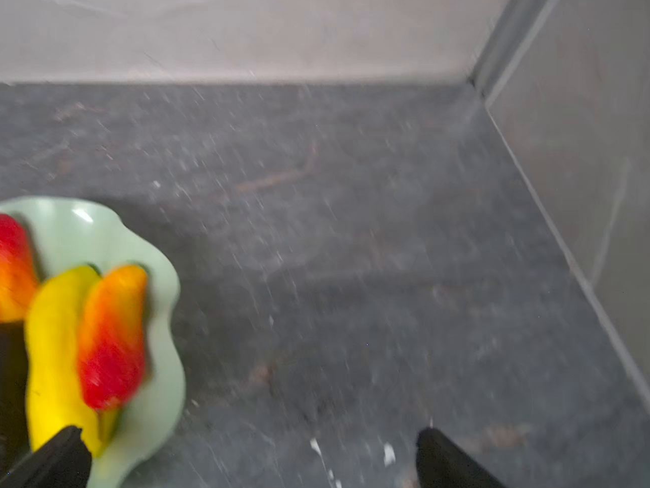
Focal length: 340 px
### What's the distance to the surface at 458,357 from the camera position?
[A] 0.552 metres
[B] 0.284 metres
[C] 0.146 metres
[B]

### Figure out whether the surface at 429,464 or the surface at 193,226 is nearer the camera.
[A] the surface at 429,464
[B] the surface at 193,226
[A]

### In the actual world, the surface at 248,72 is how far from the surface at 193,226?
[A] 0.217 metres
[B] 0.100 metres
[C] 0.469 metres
[A]

